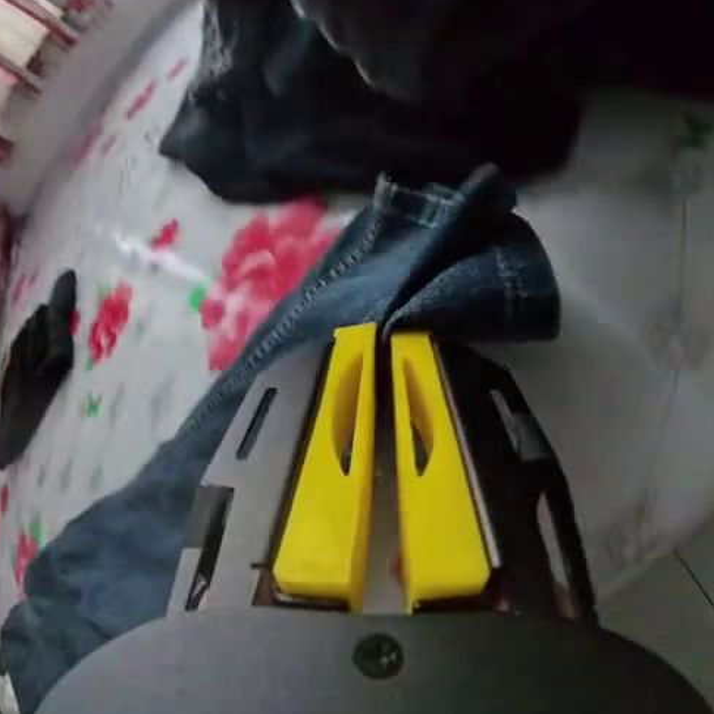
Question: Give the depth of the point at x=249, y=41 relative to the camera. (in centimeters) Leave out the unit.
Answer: 48.7

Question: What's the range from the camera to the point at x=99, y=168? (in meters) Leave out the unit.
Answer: 1.094

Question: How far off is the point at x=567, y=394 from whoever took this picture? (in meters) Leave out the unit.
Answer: 0.255

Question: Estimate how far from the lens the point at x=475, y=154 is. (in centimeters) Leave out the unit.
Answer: 31.5

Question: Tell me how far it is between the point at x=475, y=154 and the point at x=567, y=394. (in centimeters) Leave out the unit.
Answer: 21.0

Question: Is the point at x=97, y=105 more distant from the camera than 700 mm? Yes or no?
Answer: Yes.

